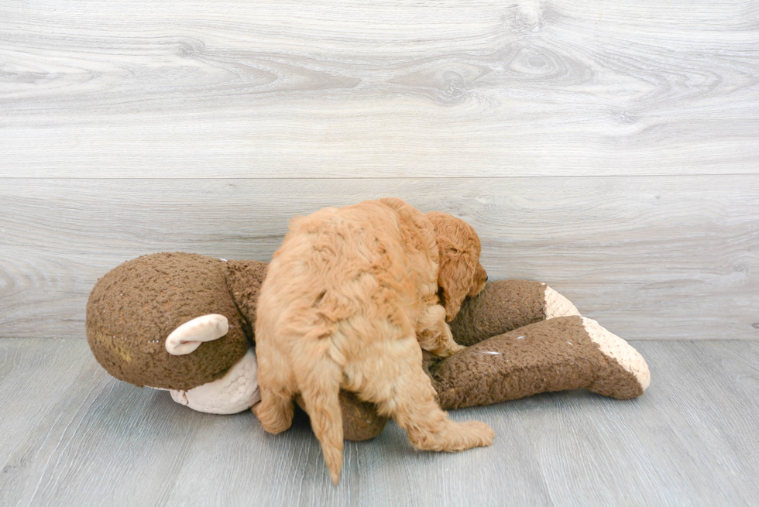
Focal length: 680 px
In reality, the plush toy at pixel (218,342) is 21.9 cm wide.
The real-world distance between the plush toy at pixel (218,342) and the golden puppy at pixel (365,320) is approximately 19.0 cm.
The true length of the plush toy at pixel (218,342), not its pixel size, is 64.7 cm.
